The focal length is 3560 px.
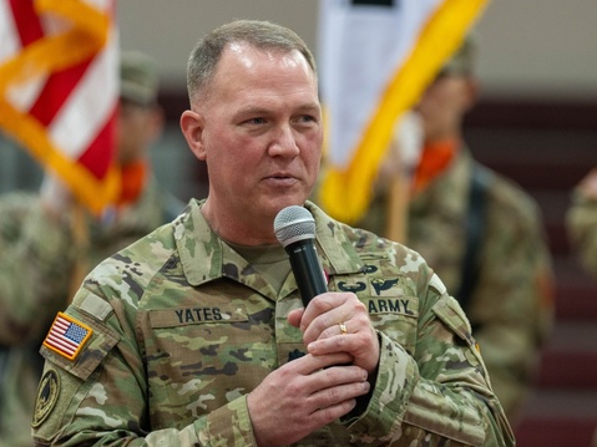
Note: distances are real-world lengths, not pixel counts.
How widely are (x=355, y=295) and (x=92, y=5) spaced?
16.1ft

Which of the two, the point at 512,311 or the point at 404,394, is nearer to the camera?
the point at 404,394

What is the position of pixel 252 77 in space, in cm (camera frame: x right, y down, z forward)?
(-6, -20, 477)

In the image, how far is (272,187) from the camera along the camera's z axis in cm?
475

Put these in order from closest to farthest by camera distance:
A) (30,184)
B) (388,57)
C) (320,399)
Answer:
(320,399), (388,57), (30,184)

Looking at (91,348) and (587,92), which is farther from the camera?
(587,92)

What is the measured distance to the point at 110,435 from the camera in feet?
15.1

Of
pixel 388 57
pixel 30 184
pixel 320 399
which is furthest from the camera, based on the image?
pixel 30 184

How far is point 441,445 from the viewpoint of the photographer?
468 cm

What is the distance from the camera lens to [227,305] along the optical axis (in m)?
4.82

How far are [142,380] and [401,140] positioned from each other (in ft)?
16.6

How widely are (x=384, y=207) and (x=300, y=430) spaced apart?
5739 millimetres

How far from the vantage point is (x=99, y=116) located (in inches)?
374

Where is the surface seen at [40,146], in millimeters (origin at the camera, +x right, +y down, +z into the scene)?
(-686, -206, 9505)

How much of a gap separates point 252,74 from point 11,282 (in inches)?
188

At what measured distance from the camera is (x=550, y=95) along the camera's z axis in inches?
819

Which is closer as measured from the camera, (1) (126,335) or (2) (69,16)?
(1) (126,335)

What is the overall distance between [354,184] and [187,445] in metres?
4.50

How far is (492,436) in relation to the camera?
483cm

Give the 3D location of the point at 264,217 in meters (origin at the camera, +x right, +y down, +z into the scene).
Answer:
(-0.05, -0.01, 4.81)

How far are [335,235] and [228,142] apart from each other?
0.33 meters

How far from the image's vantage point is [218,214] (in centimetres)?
496

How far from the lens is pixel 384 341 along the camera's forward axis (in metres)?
4.62
